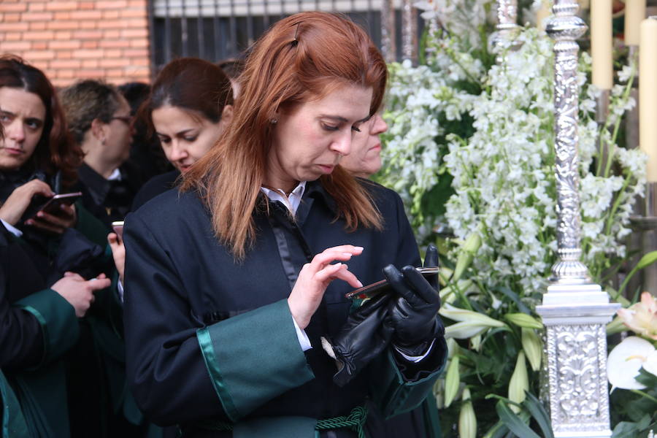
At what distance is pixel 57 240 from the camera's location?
3.03 meters

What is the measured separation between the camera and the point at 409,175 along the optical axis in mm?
3287

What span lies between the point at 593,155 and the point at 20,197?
6.22ft

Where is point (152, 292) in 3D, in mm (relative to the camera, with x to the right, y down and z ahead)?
(-348, 145, 1744)

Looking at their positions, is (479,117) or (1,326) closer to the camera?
(1,326)

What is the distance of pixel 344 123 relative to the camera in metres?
1.84

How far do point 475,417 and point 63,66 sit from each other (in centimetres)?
676

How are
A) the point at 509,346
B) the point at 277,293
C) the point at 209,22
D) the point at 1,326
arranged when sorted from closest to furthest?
the point at 277,293 → the point at 1,326 → the point at 509,346 → the point at 209,22

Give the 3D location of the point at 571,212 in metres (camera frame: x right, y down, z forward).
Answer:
(0.66, -0.02, 2.41)

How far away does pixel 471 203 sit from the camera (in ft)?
9.61

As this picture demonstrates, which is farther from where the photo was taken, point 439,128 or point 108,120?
point 108,120

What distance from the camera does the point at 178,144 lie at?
305 centimetres

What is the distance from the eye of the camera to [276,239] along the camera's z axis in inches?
73.2

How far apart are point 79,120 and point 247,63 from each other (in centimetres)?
269

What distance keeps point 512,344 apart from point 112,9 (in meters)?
6.74

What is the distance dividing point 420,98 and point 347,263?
1414 mm

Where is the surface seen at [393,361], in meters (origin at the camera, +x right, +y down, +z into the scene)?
(0.13, 0.30, 1.84)

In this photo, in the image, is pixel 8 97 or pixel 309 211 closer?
pixel 309 211

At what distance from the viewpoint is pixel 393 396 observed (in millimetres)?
1876

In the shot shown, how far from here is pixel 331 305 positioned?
73.2 inches

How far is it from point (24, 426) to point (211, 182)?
34.7 inches

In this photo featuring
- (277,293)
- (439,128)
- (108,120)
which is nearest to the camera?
(277,293)

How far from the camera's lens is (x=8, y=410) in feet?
7.25
